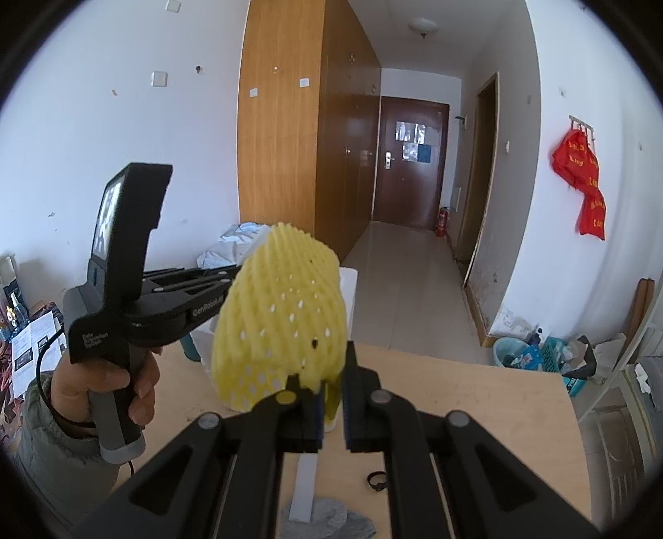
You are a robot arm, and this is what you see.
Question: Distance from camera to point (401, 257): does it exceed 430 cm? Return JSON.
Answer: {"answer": false}

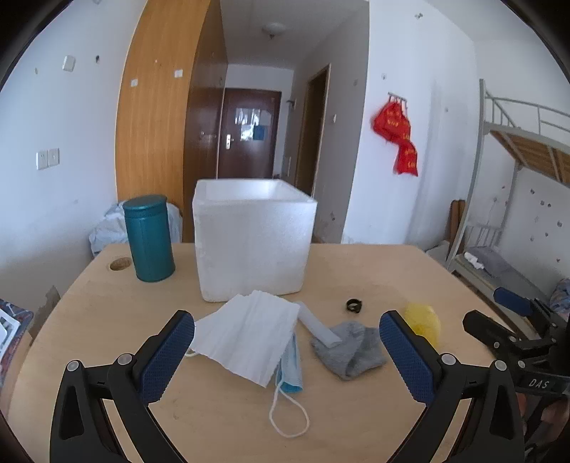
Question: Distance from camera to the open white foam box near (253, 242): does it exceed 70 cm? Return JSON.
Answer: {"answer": false}

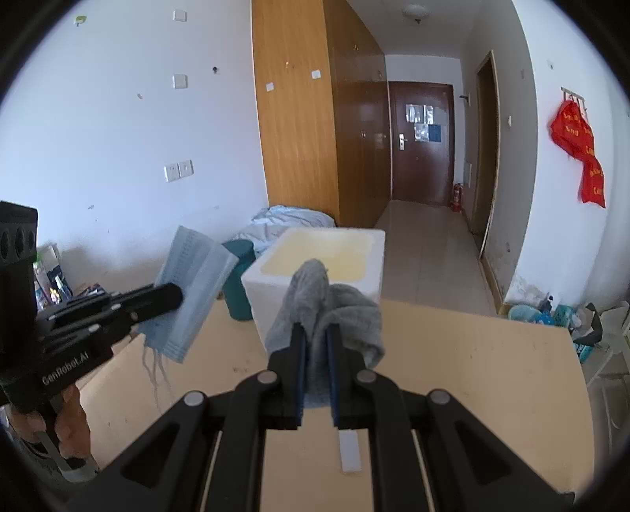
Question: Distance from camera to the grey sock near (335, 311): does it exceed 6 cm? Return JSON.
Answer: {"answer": true}

